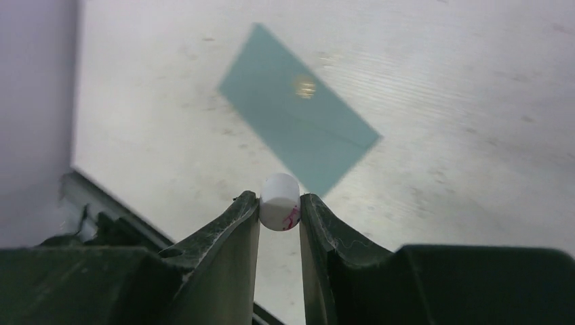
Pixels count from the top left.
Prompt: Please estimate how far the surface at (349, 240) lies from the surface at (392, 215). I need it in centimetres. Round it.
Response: 25 cm

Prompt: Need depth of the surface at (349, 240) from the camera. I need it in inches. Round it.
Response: 3 in

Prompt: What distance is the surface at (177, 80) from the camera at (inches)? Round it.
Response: 19 in

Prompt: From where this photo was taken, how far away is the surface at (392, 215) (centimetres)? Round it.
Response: 32 cm

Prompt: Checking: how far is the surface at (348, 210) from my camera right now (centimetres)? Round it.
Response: 34 cm

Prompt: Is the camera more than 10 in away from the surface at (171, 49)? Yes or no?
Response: Yes

